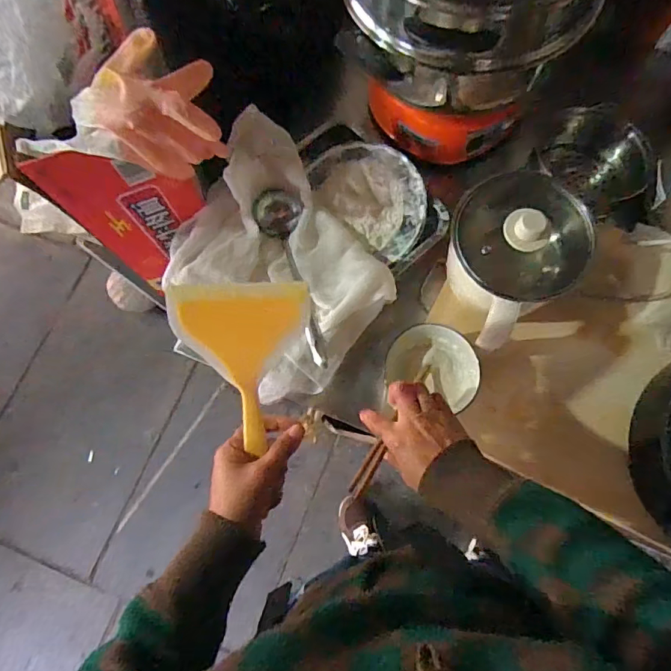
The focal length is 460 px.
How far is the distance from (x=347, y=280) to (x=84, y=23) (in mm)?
433

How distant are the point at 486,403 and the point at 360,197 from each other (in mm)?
353

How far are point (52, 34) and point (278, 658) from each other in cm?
65.4

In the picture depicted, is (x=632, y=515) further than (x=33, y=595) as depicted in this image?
No

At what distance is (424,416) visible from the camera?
48.4 cm

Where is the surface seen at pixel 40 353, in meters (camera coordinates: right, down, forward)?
(-0.932, 0.059, 1.497)

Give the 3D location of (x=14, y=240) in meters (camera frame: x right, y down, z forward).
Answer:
(-1.048, -0.309, 1.558)

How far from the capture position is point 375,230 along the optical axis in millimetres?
694

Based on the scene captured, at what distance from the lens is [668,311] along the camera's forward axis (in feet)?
1.99

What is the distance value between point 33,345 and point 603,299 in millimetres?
1664

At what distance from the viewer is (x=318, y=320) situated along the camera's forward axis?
633mm

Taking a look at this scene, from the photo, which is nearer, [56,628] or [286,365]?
[286,365]

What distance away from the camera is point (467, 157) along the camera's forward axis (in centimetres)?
69.3

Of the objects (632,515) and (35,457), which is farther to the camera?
(35,457)

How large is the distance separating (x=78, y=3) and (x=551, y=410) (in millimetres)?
771

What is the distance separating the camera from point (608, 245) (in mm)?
644

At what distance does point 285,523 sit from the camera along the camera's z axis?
131.3 centimetres

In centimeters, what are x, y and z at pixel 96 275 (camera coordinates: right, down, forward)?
(-71.0, -17.8, 140.8)

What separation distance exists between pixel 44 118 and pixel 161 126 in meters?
0.14

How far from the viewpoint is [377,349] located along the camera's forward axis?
2.402 feet

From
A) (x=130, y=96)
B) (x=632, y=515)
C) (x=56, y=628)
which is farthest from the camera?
(x=56, y=628)

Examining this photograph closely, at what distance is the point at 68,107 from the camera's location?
1.735 feet

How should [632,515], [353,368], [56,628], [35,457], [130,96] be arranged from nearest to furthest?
[130,96] < [632,515] < [353,368] < [56,628] < [35,457]
